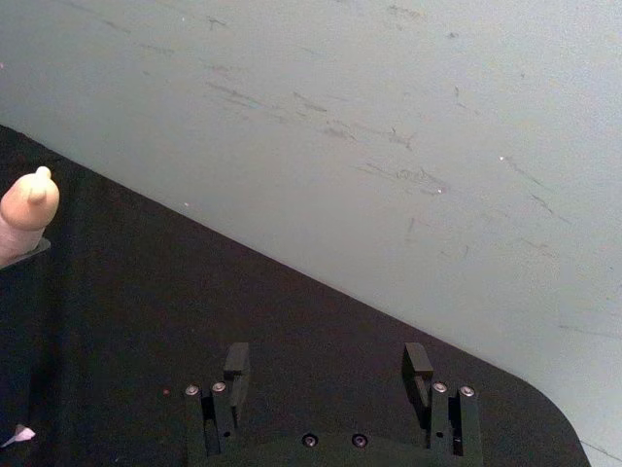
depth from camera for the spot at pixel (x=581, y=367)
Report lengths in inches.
Roughly 16.0 in
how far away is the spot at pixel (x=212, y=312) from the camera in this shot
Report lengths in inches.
Roughly 13.5 in
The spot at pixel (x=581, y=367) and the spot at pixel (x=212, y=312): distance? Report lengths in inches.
Roughly 15.4 in
